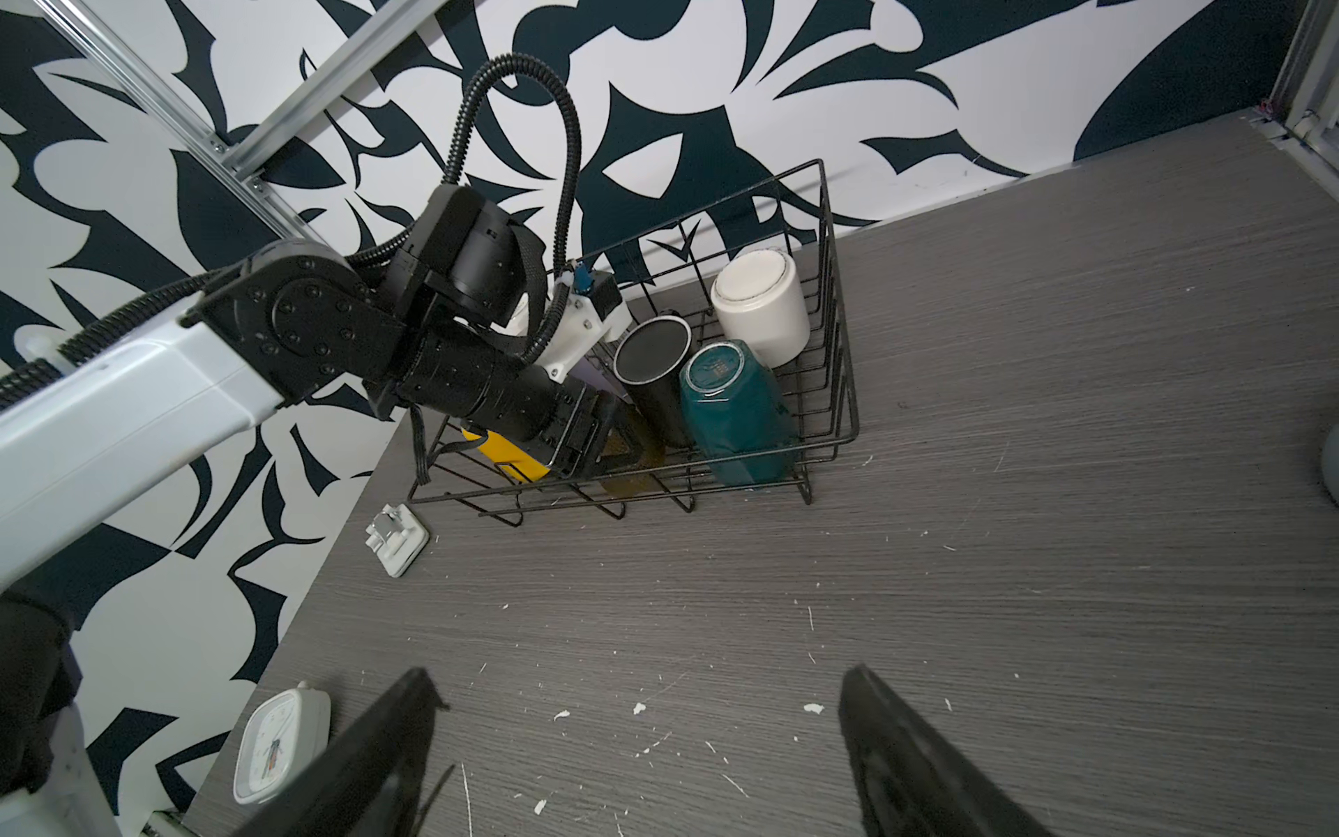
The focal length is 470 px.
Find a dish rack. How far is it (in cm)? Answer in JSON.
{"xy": [736, 224], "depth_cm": 64.8}
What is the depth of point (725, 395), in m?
0.342
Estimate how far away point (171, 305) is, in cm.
23.7
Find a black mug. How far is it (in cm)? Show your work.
Location: (653, 353)
Endpoints: (652, 428), (653, 318)
Size in the image = sqrt((653 - 652)**2 + (428 - 318)**2) = 110 px
True size ~ 10.0 cm
Depth = focal length * true size / size in the image = 470 * 10.0 / 110 = 42.7 cm
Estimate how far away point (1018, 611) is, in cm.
30.3
